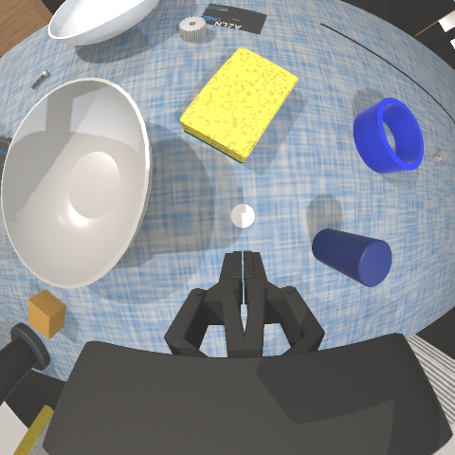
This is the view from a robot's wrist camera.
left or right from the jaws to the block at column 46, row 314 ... left
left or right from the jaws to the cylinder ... right
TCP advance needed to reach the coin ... 8.3cm
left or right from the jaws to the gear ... left
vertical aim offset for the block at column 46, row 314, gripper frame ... 7.9cm down
